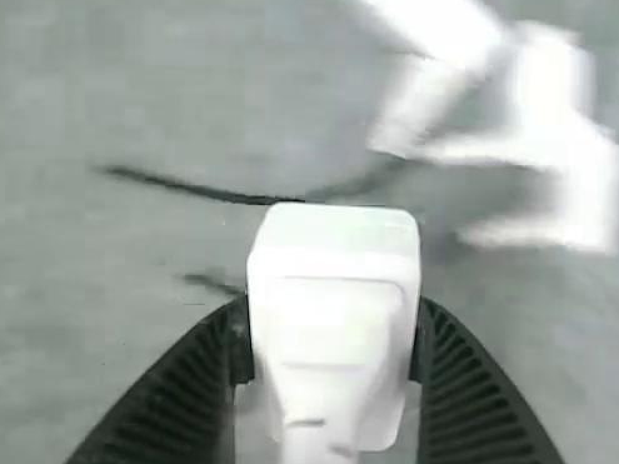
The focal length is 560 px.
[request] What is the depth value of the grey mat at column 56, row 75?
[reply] approx. 20.2 cm
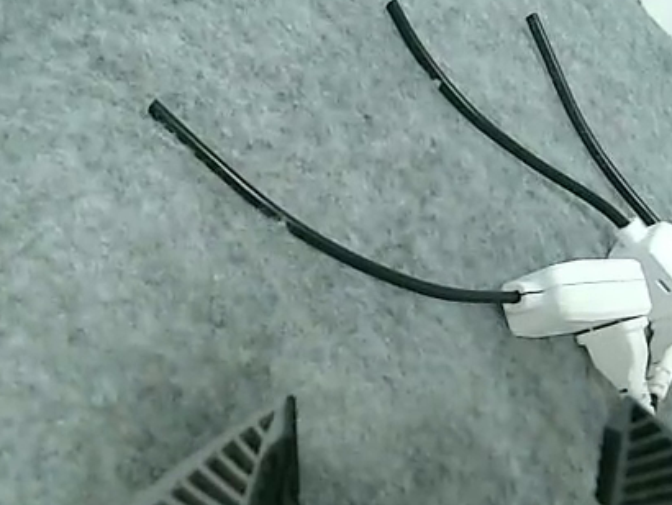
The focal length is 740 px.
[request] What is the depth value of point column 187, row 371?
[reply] approx. 18.3 cm
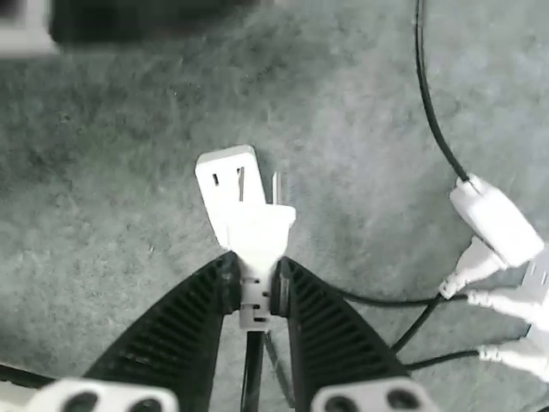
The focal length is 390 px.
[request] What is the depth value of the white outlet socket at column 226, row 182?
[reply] approx. 19.0 cm
